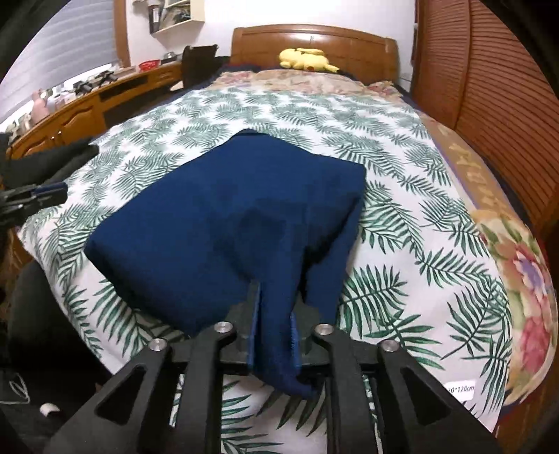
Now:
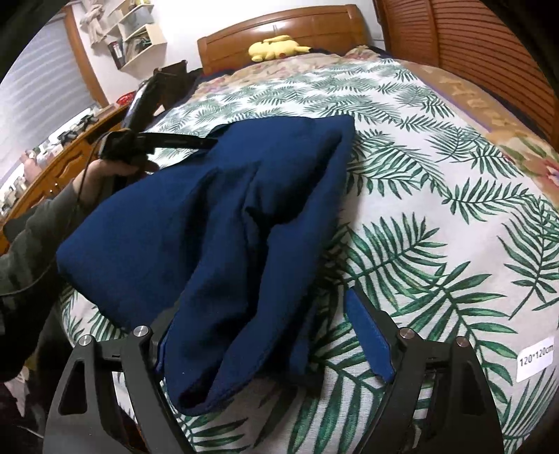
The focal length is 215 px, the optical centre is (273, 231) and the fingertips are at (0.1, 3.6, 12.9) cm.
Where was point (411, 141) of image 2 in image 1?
[406, 202]
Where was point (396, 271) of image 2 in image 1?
[370, 305]
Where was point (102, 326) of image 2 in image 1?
[112, 302]
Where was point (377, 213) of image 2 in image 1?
[365, 261]
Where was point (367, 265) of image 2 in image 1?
[353, 295]
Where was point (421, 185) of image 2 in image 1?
[403, 246]
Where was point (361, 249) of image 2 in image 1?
[349, 286]
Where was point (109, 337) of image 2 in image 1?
[118, 315]
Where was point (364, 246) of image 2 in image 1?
[351, 284]
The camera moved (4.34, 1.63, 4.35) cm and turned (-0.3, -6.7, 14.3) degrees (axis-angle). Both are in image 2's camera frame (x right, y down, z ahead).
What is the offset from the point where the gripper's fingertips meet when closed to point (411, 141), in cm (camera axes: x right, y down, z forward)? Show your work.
Match in image 1: (406, 202)
Lens distortion: too large to triangulate
Depth by eye ≈ 23.0 cm
Right of the camera ≈ 18.9 cm
Down from the camera ≈ -12.2 cm
From the fingertips = (right, down, depth) − fingertips = (18.9, -12.2, 23.0) − (0.1, 3.6, 12.9) = (18.8, -15.8, 10.1) cm
Would the fingertips close on that exact spot? no
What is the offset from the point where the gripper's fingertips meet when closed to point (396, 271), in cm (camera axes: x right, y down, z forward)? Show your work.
Match in image 1: (370, 305)
Lens distortion: too large to triangulate
Depth by eye ≈ 11.1 cm
Right of the camera ≈ 7.3 cm
Down from the camera ≈ 2.4 cm
From the fingertips = (right, down, depth) − fingertips = (7.3, 2.4, 11.1) − (0.1, 3.6, 12.9) = (7.2, -1.2, -1.8) cm
Would the fingertips close on that exact spot? no
